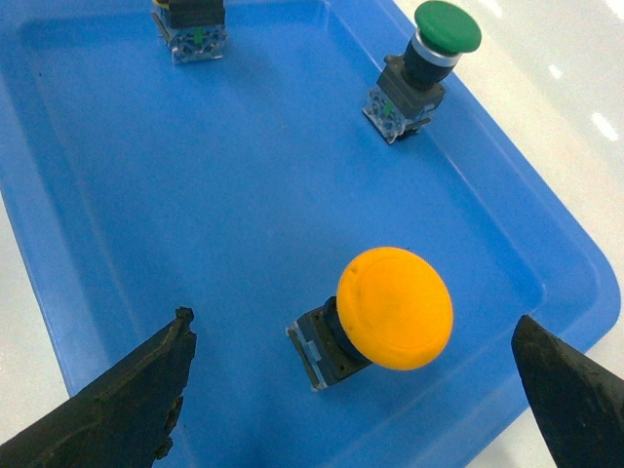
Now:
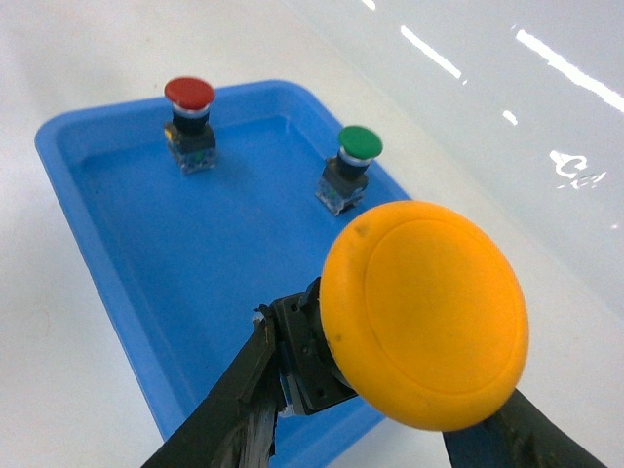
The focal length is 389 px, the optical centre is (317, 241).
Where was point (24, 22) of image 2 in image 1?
out of view
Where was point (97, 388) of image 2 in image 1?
[13, 383]
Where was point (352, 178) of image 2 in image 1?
[424, 88]
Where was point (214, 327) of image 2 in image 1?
[206, 295]
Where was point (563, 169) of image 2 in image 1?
out of view
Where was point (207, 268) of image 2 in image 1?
[200, 205]
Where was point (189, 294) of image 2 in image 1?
[171, 243]
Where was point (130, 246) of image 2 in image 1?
[86, 162]
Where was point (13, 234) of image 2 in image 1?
out of view
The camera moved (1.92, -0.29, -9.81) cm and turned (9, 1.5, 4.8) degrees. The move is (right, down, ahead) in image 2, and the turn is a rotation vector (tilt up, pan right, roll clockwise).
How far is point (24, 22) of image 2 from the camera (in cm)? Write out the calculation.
In image 1: out of view, so can't triangulate
Depth ≈ 42.8 cm
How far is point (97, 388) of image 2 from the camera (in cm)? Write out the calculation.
In image 1: (13, 383)
Lens distortion: small
With the camera's turn undone = (13, 383) rotated by (-9, -1.5, -4.8) degrees = (-13, 490)
Parallax in x = -13 − 97 = -110 px
Pixels from centre = -13 − 317 = -330 px
Depth = (focal length × move right − pixels from centre × move ahead) ÷ parallax = (389 × 1.92 − (-330) × (-9.81)) ÷ (-110) = (746.88 − 3237.3) ÷ (-110) = -2490.42 ÷ (-110) = 22.6 cm
